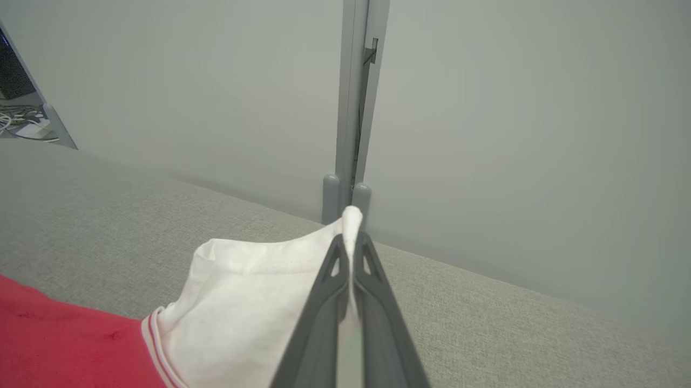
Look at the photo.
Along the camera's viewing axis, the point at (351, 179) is 23.2 in out.
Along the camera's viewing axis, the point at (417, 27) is 15.0 in out.
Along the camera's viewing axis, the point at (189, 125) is 25.3 in out.
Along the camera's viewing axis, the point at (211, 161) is 27.3 in out.
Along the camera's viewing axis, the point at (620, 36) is 12.1 in out.
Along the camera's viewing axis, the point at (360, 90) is 18.5 in out.
